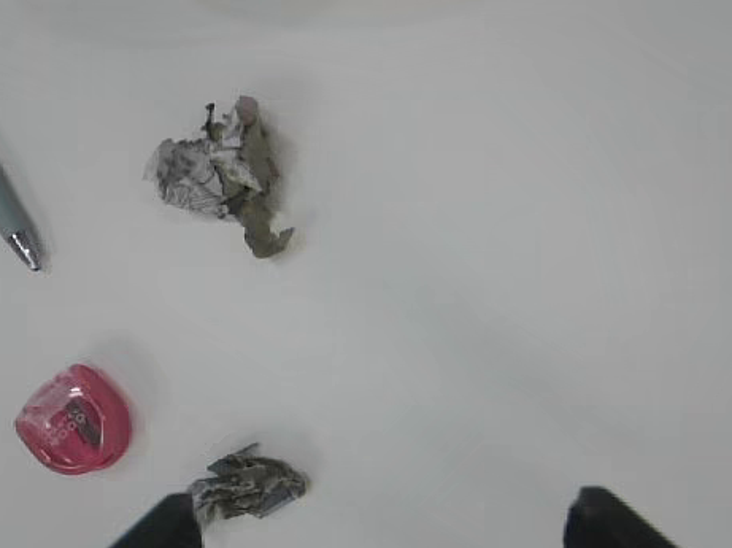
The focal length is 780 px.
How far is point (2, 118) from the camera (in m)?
0.336
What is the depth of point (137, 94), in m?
0.329
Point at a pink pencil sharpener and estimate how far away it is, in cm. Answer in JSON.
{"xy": [73, 426], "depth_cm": 30.9}
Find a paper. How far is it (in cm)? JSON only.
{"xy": [218, 173], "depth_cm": 31.6}
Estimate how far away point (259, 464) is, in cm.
30.9
